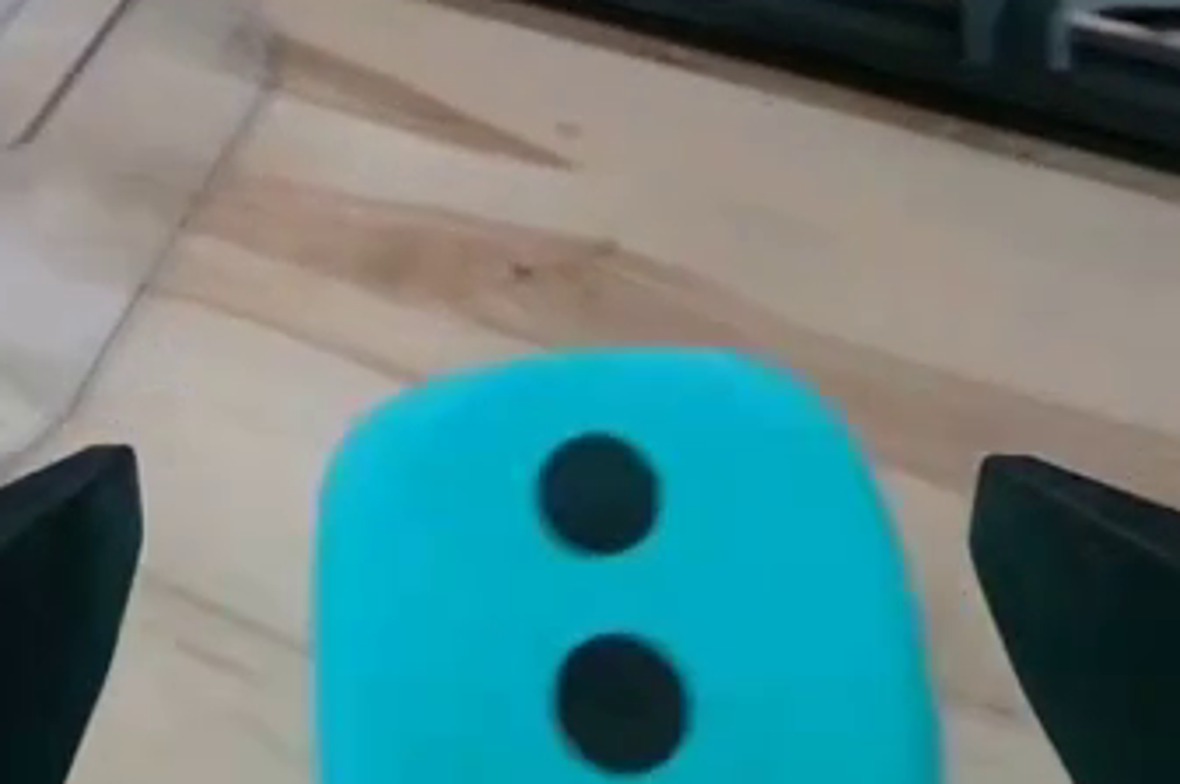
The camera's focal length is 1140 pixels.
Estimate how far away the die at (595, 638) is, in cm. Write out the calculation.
Real size ~ 7.7 cm
Opposite edges: (316, 638), (919, 638)
Size in pixels = 919 - 316 = 603 px
Distance = focal length * real size / size in pixels = 1140 * 7.7 / 603 = 14.6 cm
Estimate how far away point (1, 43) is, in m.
0.187
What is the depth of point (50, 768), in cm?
9.0
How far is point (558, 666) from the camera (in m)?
0.144
